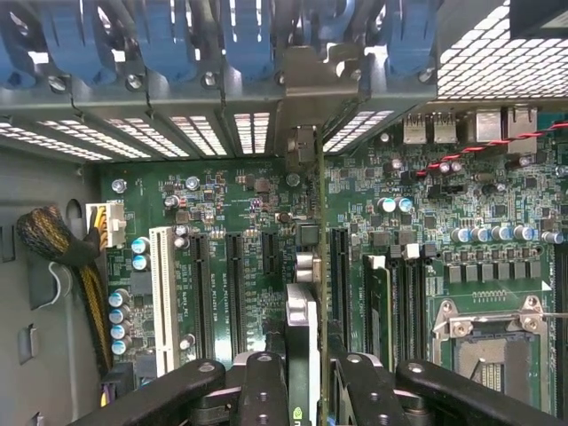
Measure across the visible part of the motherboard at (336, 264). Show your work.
Actual size ~ 27.8 cm
Edges: (107, 256), (557, 273)
Size in pixels = sqrt((557 - 107)**2 + (273 - 256)**2) = 450 px
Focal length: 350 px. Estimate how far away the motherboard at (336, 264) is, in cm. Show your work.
Depth = focal length * actual size / size in pixels = 350 * 27.8 / 450 = 21.6 cm
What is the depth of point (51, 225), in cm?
13.4
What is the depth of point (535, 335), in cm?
22.0
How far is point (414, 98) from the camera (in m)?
0.102
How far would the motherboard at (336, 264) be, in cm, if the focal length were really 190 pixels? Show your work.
Depth = focal length * actual size / size in pixels = 190 * 27.8 / 450 = 11.7 cm
